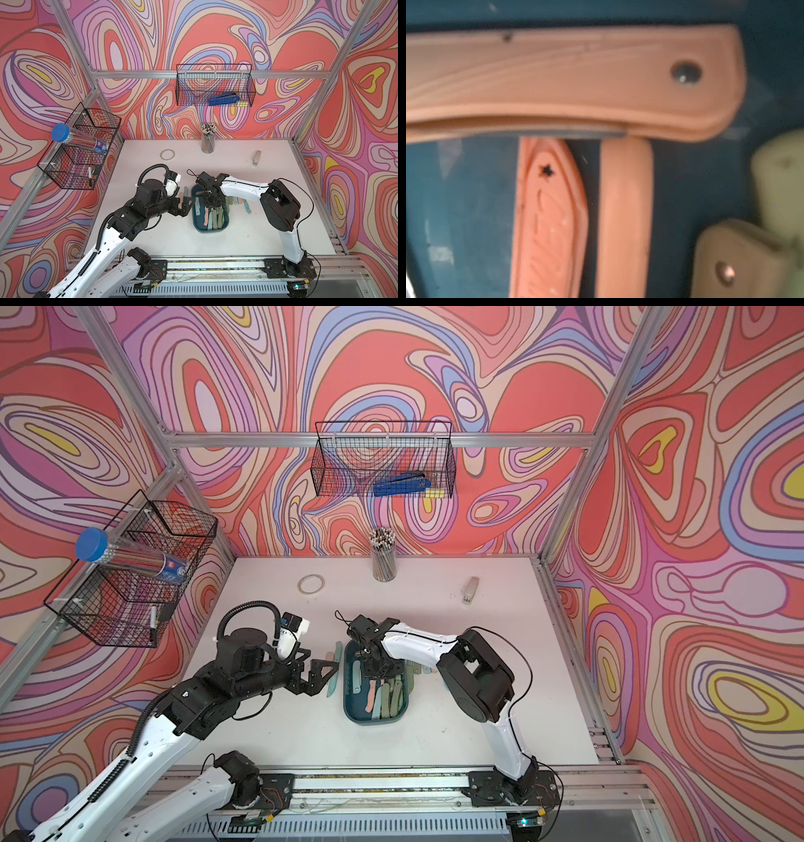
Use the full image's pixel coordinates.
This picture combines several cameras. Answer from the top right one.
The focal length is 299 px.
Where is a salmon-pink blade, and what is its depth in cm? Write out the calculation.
Location: (548, 261)
Edge pixels: (510, 288), (579, 294)
Apparent span = √((579 − 510)² + (294 − 288)²) = 69 px
Real span ≈ 2.0 cm
Depth = focal length × real span ÷ apparent span = 299 × 2.0 ÷ 69 = 8.7 cm
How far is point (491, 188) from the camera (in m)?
0.084
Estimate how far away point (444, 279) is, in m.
0.095
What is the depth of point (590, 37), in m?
0.060
